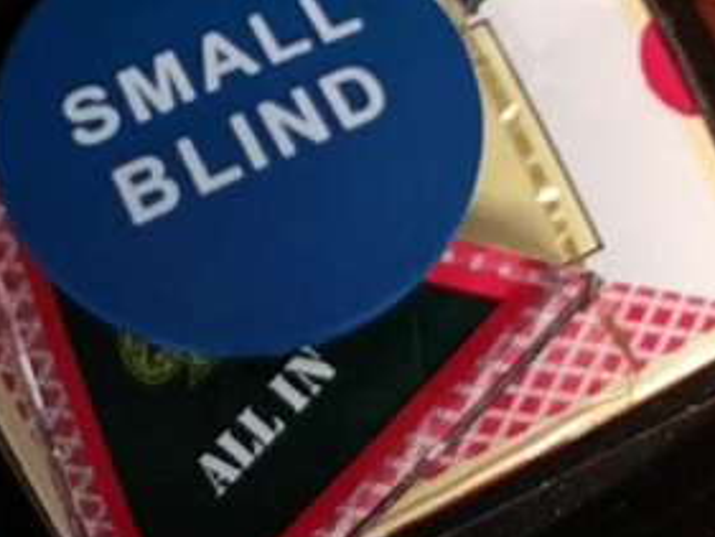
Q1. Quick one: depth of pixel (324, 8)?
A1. 9 centimeters

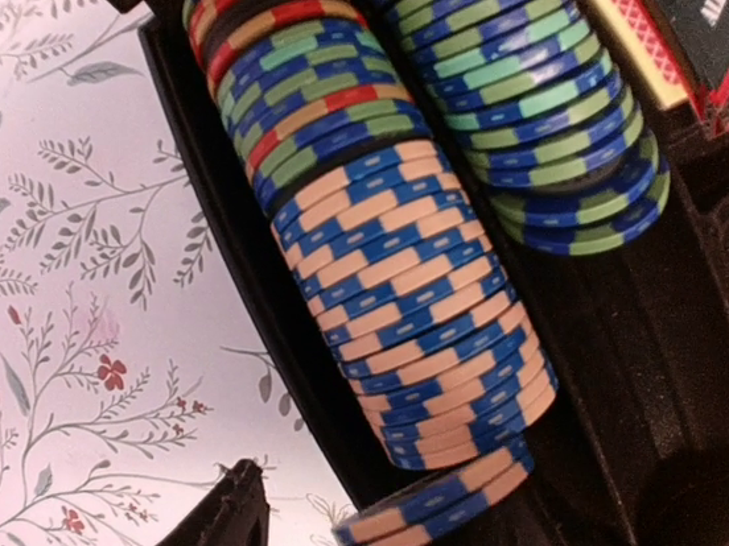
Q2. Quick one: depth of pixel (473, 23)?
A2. 7 centimeters

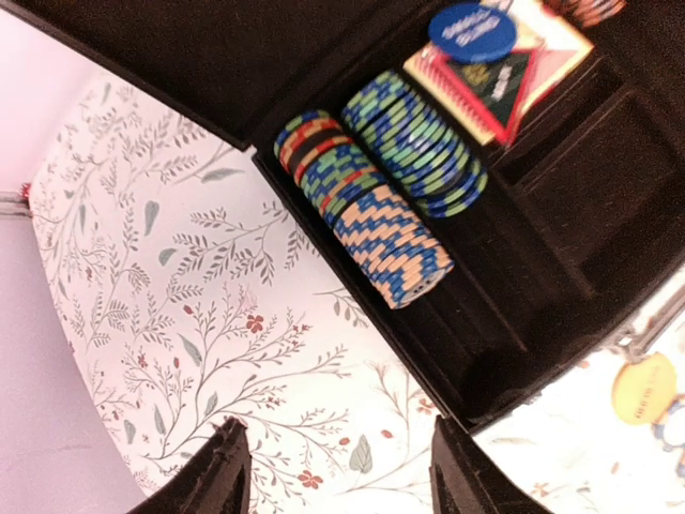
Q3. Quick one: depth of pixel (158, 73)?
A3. 15 centimeters

